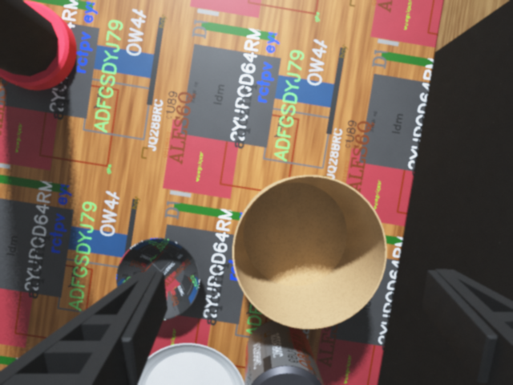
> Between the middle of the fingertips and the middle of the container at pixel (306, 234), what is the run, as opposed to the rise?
0.05 m
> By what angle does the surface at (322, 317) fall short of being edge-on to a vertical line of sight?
0°
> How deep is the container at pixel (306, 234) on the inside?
0.10 m
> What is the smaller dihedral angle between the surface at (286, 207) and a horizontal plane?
0°
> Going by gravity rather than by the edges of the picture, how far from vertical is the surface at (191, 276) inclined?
37°
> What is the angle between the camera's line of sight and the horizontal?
88°
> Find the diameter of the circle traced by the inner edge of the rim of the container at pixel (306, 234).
0.13 m
